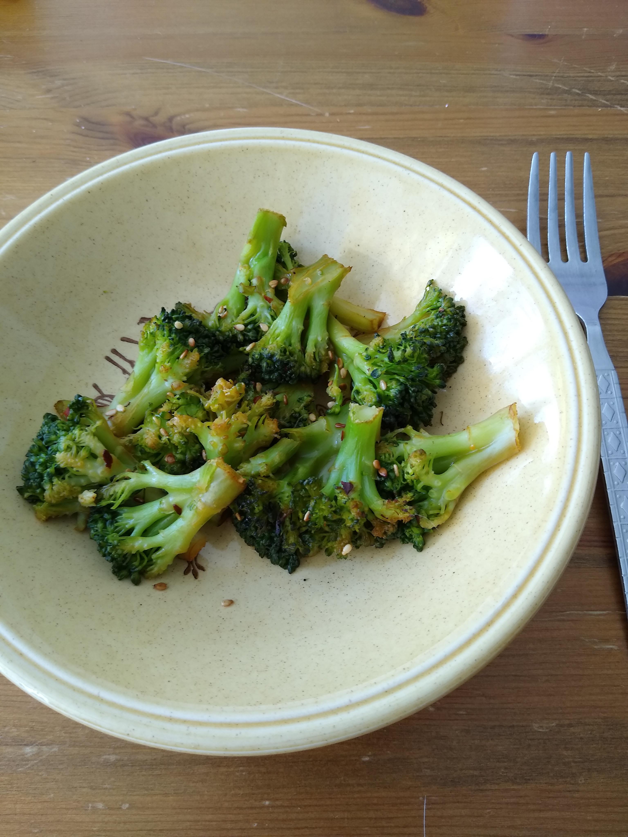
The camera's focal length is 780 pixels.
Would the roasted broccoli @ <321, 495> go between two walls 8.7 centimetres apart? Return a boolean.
True
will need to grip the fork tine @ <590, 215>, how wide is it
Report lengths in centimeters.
That'd be about 0.4 centimetres.
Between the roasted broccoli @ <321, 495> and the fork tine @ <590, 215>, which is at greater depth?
The fork tine is deeper.
